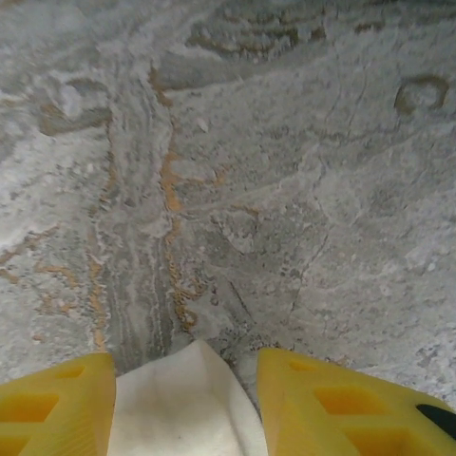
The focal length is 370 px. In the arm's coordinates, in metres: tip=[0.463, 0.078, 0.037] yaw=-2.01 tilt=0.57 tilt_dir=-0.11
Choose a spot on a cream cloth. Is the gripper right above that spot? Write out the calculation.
Cream cloth: at (183, 404)
Spot straight below the gripper: (194, 356)
Gap right in the picture ≈ -0.003 m
Gap up in the picture ≈ -0.014 m
Picture right, in the arm's axes = (cos(yaw), sin(yaw)) = (cos(-2.01), sin(-2.01)) = (-0.425, -0.905)
Picture up, in the arm's axes = (-sin(yaw), cos(yaw)) = (0.905, -0.425)
Move = gap right * picture right + gap up * picture up = -0.003 * (-0.425, -0.905) + (-0.014) * (0.905, -0.425) = (-0.011, 0.009) m
New position = tip + move = (0.463, 0.078) + (-0.011, 0.009) = (0.452, 0.087) m
Distance to move = sqrt((-0.011)^2 + 0.009^2) = 0.014 m
Lined up (within 0.02 m)? 0.014 < 0.02, so yes
